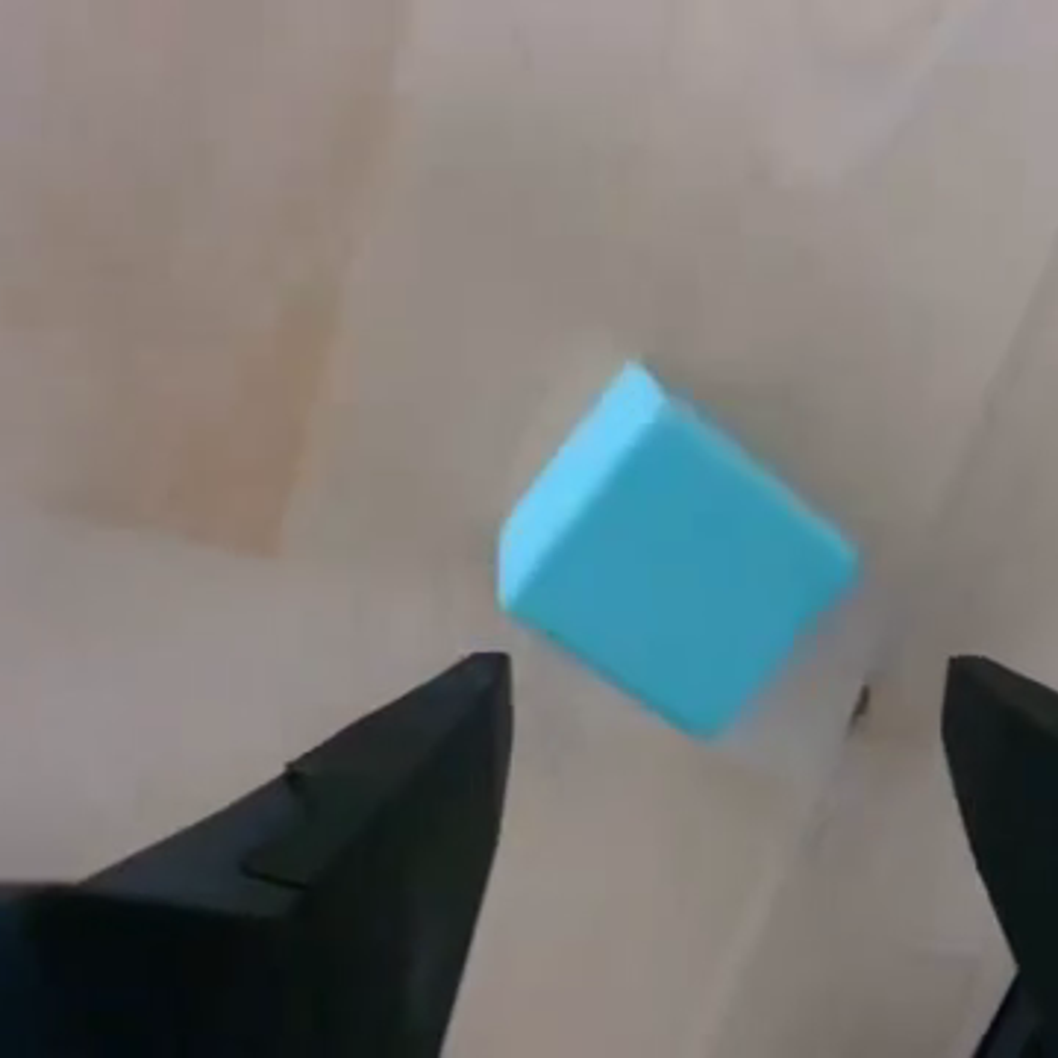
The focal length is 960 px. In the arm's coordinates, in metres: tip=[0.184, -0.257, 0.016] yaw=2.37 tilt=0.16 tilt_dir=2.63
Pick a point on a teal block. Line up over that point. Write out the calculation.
Teal block: at (674, 562)
Where the gripper would land: (738, 687)
Gap right in the image ≈ -0.008 m
Gap up in the image ≈ 0.016 m
Image right, in the arm's axes = (cos(yaw), sin(yaw)) = (cos(2.37), sin(2.37)) = (-0.717, 0.697)
Image up, in the arm's axes = (-sin(yaw), cos(yaw)) = (-0.697, -0.717)
Move = gap right × image right + gap up × image up = -0.008 × (-0.717, 0.697) + 0.016 × (-0.697, -0.717) = (-0.005, -0.017) m
New position = tip + move = (0.184, -0.257) + (-0.005, -0.017) = (0.179, -0.274) m
Length of the move = √((-0.005)² + (-0.017)²) = 0.018 m
Lined up before moving (within 0.02 m)? 0.018 < 0.02, so yes
